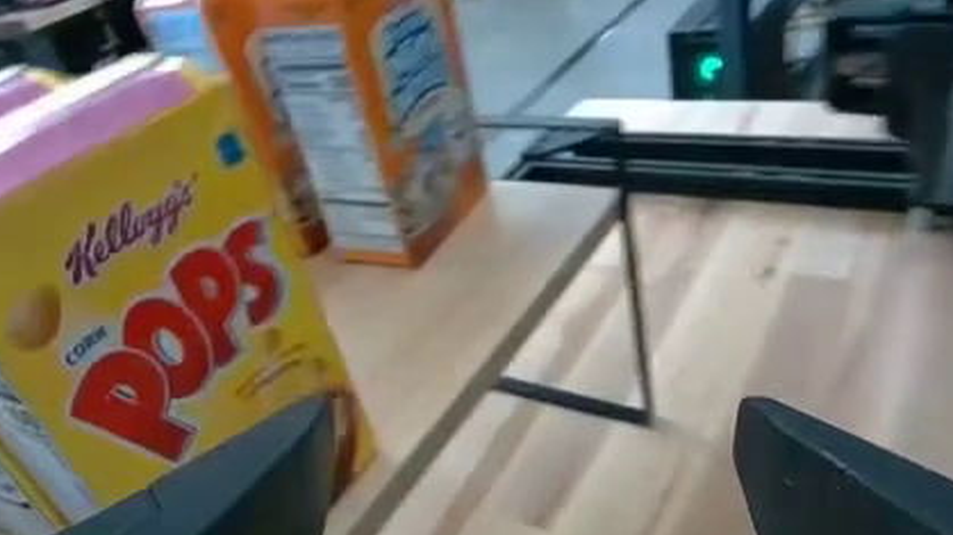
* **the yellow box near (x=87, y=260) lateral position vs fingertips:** 8.7 centimetres to the left
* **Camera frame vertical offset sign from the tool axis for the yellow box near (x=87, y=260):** Up
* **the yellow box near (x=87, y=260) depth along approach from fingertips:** 4.1 centimetres
